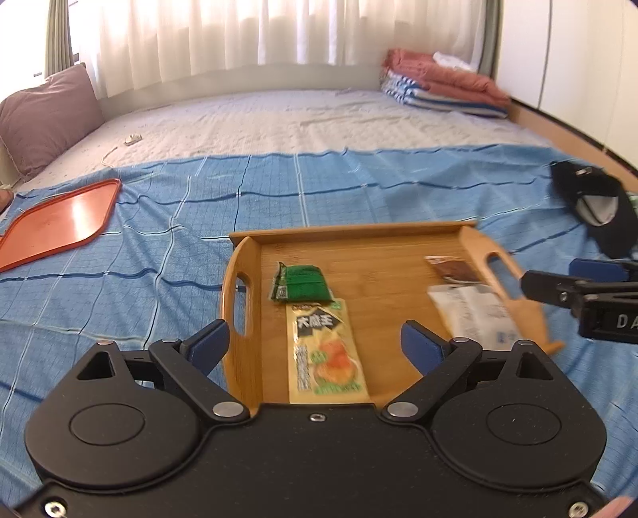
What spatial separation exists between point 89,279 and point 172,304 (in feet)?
0.570

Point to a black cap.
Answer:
[598, 207]

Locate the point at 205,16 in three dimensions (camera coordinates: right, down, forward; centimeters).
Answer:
(-53.2, -110.2, 100.1)

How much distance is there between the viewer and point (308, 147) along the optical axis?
70.8 cm

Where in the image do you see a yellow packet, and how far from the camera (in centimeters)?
(325, 354), 26.4 centimeters

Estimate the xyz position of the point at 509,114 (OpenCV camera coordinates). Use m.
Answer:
(0.966, -0.691, 1.164)

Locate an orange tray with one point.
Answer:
(56, 226)

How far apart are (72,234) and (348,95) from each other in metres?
1.219

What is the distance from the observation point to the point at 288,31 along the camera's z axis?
1.127m

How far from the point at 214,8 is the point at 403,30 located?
961mm

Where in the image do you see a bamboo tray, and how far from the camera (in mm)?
(359, 247), 398 mm

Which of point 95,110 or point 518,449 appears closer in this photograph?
point 518,449

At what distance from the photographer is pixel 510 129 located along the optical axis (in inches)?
40.15

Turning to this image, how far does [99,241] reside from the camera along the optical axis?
40.5cm

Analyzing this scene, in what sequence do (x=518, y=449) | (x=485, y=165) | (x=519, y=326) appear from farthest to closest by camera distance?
(x=485, y=165) > (x=519, y=326) > (x=518, y=449)

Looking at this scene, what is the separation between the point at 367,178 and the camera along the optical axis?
52.9 centimetres

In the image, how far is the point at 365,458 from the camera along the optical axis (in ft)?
0.151

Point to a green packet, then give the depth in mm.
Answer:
[303,283], 321 mm

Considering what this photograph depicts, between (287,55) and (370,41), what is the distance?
433 mm

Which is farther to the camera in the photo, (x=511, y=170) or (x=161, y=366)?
(x=511, y=170)

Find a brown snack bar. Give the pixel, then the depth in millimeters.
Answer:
[452, 270], 343 millimeters

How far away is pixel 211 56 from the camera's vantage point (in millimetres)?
1143

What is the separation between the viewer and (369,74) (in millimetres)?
1339
